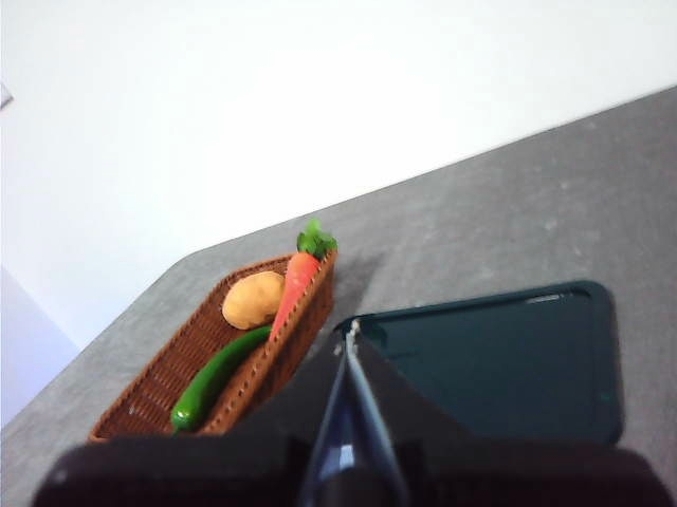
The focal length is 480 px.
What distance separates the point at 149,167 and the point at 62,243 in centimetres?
38.8

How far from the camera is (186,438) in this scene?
5.8cm

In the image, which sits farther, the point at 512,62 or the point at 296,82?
the point at 296,82

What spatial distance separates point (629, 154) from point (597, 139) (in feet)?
0.246

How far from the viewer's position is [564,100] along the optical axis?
27.09 inches

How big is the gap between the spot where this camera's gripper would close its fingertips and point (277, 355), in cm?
34.2

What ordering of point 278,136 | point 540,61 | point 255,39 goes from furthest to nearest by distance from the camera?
point 278,136 > point 255,39 > point 540,61

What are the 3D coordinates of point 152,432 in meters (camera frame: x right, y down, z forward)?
(-0.207, 0.193, 0.511)

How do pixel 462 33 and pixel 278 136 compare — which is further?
pixel 278 136

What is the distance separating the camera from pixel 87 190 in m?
1.087

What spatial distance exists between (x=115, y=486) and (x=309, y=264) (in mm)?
497

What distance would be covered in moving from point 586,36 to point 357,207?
0.417 metres

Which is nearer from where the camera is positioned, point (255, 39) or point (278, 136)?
point (255, 39)

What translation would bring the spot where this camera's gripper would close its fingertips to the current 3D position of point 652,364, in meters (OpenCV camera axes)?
(0.196, 0.044, 0.186)

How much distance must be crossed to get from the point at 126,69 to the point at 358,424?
3.179 ft

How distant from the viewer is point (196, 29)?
812 millimetres

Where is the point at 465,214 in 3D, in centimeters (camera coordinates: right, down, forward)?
(15.3, -4.8, 61.2)

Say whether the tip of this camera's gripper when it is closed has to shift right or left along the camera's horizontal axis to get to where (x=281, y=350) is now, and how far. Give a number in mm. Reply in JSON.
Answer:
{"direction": "left", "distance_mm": 64}

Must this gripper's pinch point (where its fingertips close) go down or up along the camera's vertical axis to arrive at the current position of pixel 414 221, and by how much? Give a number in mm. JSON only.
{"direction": "up", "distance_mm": 73}

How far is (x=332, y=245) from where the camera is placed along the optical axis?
1.870 feet

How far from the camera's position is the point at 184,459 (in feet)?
0.178

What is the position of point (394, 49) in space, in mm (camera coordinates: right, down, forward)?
(71, -308, 724)

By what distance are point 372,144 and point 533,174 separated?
299 millimetres

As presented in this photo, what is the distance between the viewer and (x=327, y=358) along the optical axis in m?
0.110

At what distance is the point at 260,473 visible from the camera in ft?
0.174

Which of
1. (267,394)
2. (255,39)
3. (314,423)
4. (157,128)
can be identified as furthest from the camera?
(157,128)

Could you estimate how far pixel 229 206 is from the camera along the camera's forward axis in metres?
1.001
